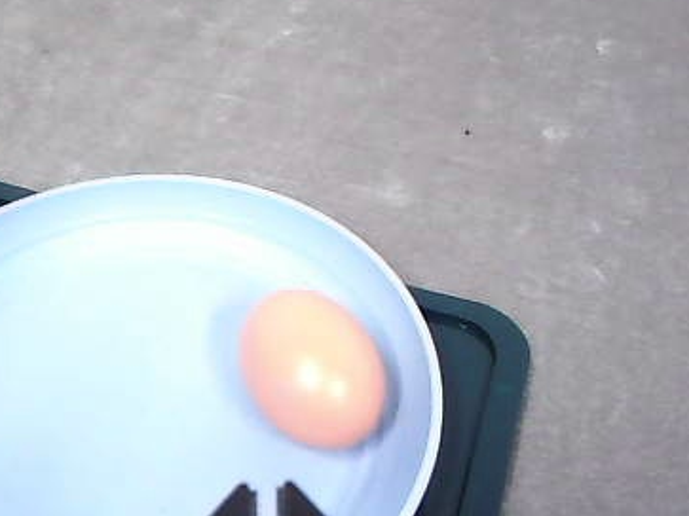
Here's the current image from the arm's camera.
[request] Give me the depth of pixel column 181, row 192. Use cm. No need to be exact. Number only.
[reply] 34
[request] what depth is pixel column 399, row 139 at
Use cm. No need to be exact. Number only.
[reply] 41
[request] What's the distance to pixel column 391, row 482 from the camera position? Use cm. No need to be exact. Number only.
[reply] 26
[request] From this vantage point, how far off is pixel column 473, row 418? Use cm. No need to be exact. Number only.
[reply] 30
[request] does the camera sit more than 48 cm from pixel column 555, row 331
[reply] no
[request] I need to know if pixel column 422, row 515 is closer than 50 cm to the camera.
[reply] yes
